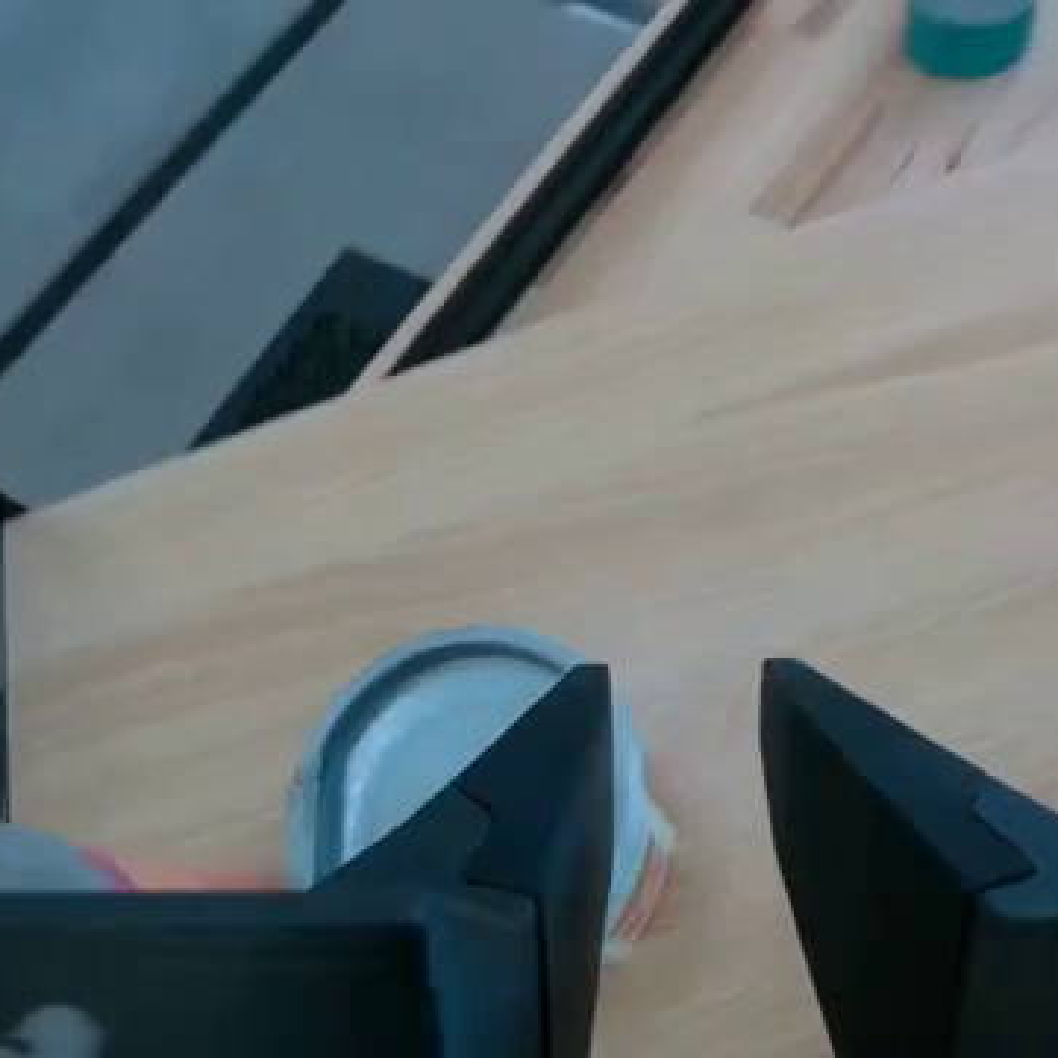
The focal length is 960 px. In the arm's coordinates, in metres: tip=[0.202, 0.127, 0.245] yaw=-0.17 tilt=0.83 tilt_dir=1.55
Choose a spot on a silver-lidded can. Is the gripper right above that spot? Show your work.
Silver-lidded can: pixel (445, 692)
Where the gripper would land: (728, 853)
Gap right in the picture ≈ -0.047 m
Gap up in the picture ≈ 0.022 m
Picture right, in the arm's axes = (cos(yaw), sin(yaw)) = (cos(-0.17), sin(-0.17)) = (0.986, -0.169)
Picture up, in the arm's axes = (-sin(yaw), cos(yaw)) = (0.169, 0.986)
Move = gap right · picture right + gap up · picture up = -0.047 · (0.986, -0.169) + 0.022 · (0.169, 0.986) = (-0.043, 0.030) m
New position = tip + move = (0.202, 0.127) + (-0.043, 0.030) = (0.159, 0.157) m
Distance to move = √((-0.043)² + 0.030²) = 0.052 m
Lined up (within 0.02 m)? 0.052 ≥ 0.02, so no
